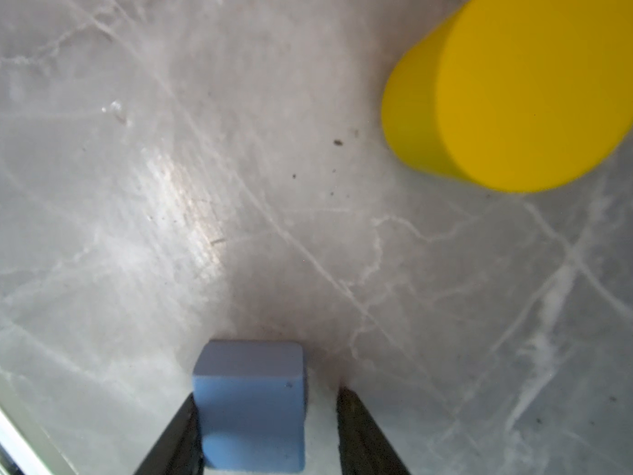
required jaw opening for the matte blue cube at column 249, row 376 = 1.1 inches
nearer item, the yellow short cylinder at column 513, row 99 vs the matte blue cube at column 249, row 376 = The yellow short cylinder
